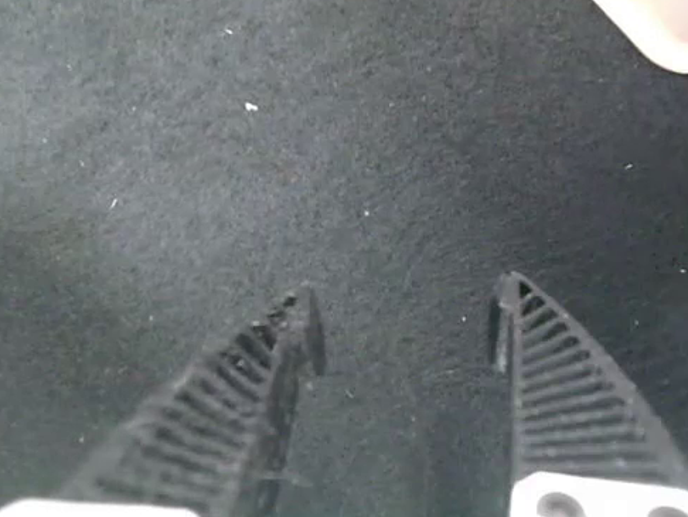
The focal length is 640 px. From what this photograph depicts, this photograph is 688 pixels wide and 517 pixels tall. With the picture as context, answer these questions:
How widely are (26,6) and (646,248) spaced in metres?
0.187

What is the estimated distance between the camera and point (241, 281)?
0.176 metres

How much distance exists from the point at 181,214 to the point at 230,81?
0.040 m

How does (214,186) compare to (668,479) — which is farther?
(214,186)

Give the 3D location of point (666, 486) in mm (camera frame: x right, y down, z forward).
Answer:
(40, 28, 81)

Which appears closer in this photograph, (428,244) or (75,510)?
(75,510)

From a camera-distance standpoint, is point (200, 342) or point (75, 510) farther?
point (200, 342)

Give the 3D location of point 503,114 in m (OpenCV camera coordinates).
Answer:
(0.045, -0.040, 0.176)

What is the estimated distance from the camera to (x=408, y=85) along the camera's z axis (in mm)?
178

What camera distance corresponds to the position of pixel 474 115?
17.7 cm

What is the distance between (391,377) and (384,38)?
3.71 inches

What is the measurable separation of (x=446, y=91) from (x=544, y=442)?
0.114 meters

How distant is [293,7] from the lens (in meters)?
0.182

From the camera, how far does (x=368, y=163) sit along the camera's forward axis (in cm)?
17.7

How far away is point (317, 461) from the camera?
171 mm

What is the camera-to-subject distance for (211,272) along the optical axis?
6.94 inches

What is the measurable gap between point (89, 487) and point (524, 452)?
56 mm

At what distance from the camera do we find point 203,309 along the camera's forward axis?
0.576ft

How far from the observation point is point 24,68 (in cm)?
18.4

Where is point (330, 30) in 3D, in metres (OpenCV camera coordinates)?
(-0.004, -0.065, 0.181)
